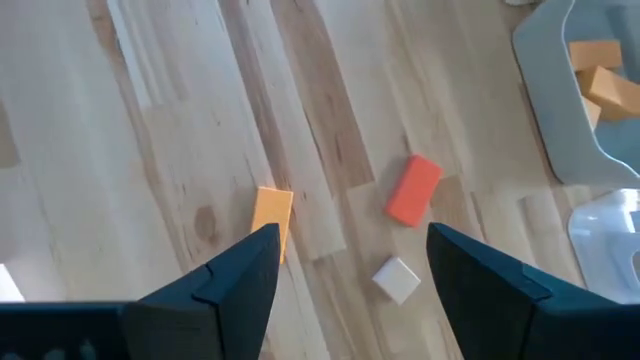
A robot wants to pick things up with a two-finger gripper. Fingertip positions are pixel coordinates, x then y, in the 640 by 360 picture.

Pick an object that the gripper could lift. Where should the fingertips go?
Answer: [[374, 258], [414, 299]]

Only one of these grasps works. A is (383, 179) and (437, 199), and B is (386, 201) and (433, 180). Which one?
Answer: A

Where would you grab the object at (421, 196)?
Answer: [[386, 177], [432, 204]]

